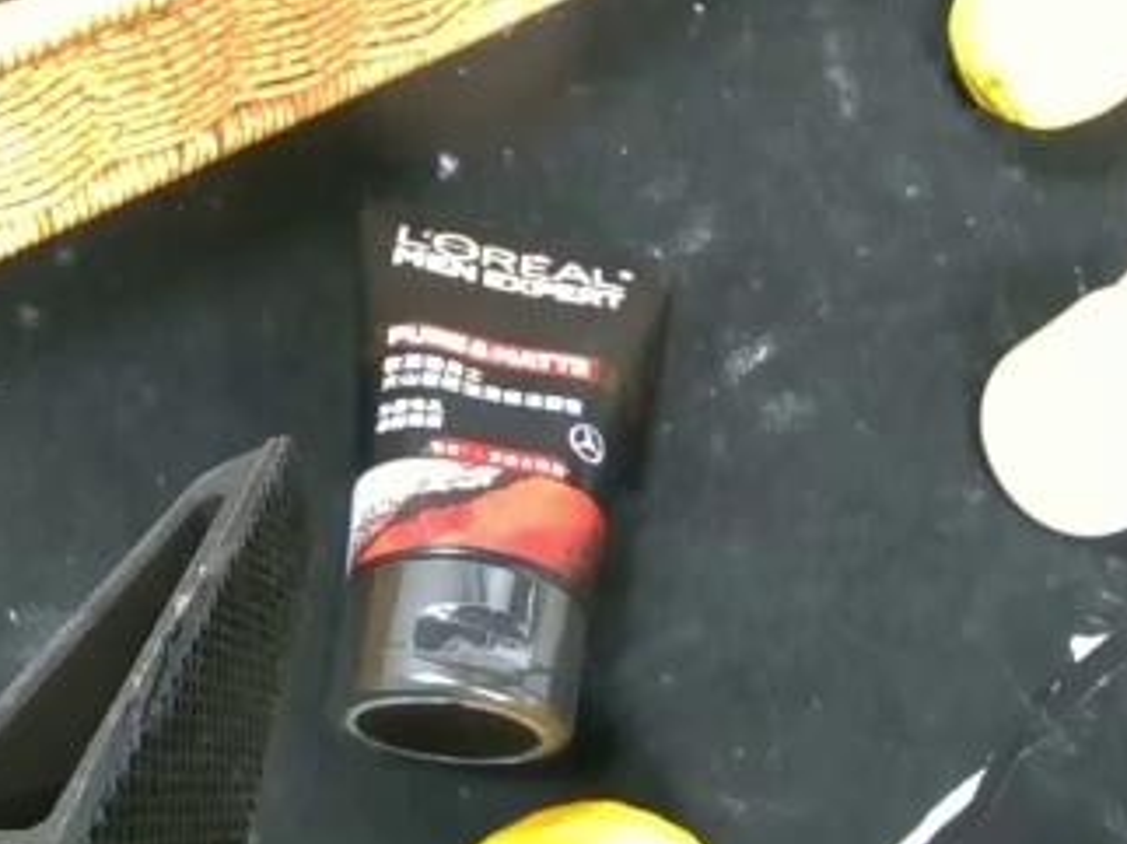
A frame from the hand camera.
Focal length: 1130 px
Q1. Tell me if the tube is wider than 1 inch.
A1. Yes

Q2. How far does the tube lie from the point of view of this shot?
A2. About 9.8 inches

